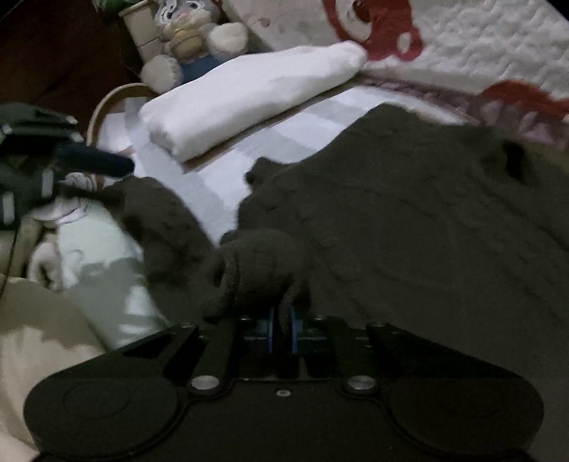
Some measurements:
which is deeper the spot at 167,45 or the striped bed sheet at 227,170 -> the spot at 167,45
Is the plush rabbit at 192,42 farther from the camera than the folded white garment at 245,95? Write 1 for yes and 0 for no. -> 1
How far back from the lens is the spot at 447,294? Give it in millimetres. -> around 166mm
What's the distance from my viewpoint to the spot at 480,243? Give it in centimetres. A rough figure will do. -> around 18cm
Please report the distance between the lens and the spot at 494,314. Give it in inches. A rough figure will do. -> around 6in
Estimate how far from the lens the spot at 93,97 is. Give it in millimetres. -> around 479mm
